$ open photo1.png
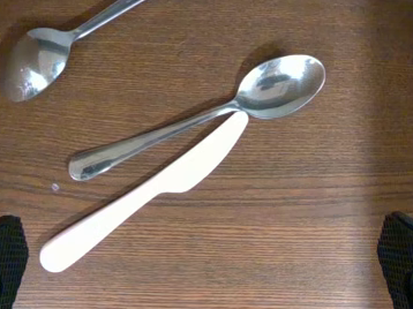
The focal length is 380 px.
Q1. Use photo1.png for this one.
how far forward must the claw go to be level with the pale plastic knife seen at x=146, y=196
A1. 14.0 centimetres.

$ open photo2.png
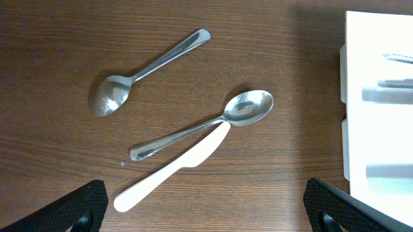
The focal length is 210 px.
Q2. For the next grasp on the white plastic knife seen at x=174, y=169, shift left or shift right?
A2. Left.

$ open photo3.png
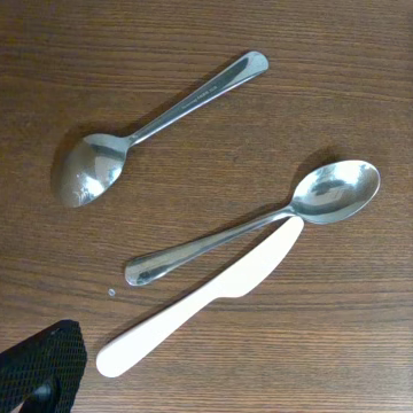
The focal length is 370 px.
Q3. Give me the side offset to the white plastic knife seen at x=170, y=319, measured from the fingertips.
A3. Left: 6.6 centimetres.

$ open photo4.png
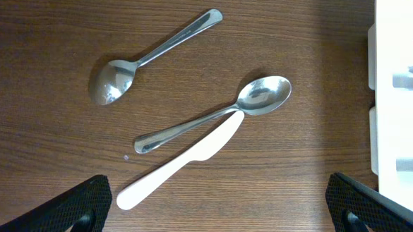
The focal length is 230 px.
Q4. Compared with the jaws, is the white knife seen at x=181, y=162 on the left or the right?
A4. Left.

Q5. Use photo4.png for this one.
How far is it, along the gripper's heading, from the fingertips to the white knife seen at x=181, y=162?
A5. 13.8 centimetres.

